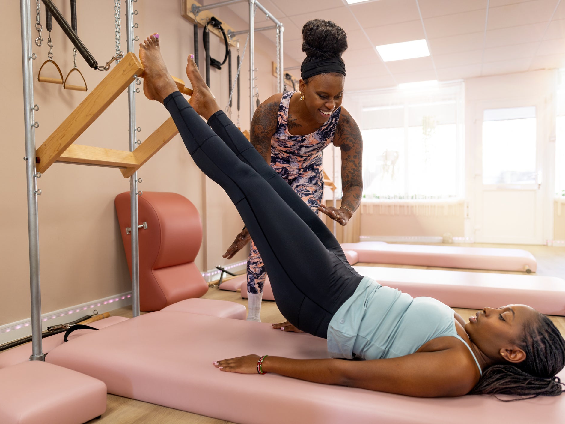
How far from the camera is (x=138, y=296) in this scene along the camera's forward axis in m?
1.98

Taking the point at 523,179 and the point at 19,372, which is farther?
the point at 523,179

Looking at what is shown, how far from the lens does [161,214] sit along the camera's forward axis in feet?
8.00

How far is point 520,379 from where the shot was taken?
98cm

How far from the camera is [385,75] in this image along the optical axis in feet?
19.0

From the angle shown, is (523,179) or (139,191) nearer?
(139,191)

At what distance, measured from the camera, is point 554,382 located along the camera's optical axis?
997 mm

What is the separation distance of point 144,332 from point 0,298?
913 millimetres

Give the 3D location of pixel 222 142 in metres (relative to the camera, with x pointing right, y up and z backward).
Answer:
(-0.19, 0.22, -1.28)

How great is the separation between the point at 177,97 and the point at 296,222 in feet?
1.97

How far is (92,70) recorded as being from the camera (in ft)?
7.84

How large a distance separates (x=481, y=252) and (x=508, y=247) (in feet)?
6.76

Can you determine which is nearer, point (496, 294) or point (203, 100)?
point (203, 100)

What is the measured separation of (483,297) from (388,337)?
1.65m

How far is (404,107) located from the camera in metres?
6.32

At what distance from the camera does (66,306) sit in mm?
2243

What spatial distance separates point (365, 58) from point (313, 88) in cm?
412

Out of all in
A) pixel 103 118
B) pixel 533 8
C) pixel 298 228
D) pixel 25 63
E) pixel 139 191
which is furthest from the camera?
pixel 533 8

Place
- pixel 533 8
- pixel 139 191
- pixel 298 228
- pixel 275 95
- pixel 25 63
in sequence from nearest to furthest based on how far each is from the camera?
pixel 298 228
pixel 25 63
pixel 275 95
pixel 139 191
pixel 533 8

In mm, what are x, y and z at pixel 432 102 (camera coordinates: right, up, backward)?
(2398, 1744, -6177)

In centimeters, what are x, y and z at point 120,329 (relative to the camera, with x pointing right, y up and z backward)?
(-63, -45, -154)

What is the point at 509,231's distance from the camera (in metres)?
5.84

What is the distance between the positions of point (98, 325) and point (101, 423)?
868 mm
